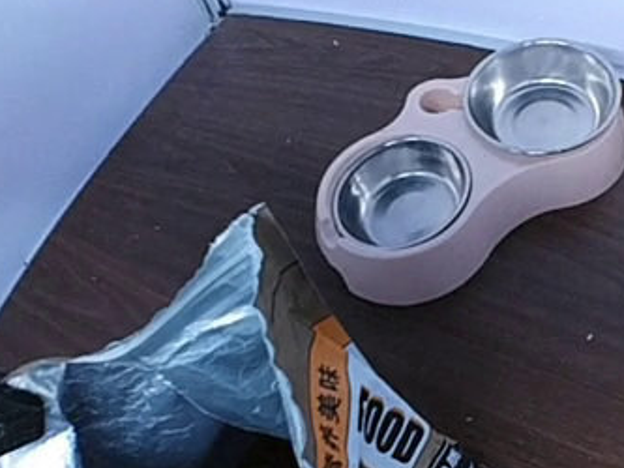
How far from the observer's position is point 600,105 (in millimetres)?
515

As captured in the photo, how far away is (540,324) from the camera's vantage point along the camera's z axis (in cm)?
46.7

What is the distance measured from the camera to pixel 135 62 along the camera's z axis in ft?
2.630

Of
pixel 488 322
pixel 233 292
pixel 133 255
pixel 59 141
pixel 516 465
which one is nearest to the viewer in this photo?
pixel 233 292

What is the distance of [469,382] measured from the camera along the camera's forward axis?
0.460 m

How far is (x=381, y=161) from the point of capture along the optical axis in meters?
0.560

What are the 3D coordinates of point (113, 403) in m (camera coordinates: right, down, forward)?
(-0.074, 0.059, 0.219)

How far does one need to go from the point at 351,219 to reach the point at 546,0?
0.310m

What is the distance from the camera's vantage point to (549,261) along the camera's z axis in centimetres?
49.5

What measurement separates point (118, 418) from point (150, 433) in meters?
0.024

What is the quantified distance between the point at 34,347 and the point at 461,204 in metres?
0.458

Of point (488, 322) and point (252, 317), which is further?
point (488, 322)

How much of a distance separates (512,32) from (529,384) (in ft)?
1.326

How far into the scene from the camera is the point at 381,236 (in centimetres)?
54.5

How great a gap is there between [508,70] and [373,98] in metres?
0.159

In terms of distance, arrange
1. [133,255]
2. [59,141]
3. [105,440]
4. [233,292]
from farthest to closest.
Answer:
[59,141], [133,255], [105,440], [233,292]

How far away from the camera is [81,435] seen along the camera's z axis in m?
0.217

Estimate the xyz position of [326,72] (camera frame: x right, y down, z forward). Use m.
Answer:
(0.014, -0.185, 0.716)

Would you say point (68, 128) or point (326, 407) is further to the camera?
point (68, 128)

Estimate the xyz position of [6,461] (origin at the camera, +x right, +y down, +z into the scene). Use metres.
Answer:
(-0.114, 0.078, 0.205)

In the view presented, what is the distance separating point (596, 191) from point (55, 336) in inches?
21.47

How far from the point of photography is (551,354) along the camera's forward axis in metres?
0.450

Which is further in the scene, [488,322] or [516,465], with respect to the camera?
[488,322]
